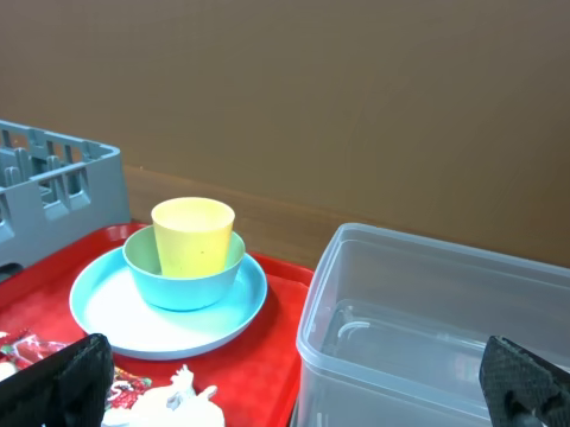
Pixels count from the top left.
From this vantage point, how far off is pixel [545, 120] (inches)?
Answer:
about 18.8in
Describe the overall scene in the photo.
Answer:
A tray holds a stack of a plate, a bowl and a cup, with some shiny wrapped items and a white object near the front. A grey-blue slotted rack or basket stands on the left and an empty clear plastic bin is on the right. Behind them is a plain brown surface, and dark gripper fingers show at the lower edges.
Need to know the nearer one: the cup @ [194, 235] or pixel [499, 362].
Answer:
pixel [499, 362]
Guess how far pixel [520, 253] is from the lens. Answer in inches.
Answer:
about 21.8in
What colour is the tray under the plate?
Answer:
Bright red
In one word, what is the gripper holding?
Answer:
Nothing
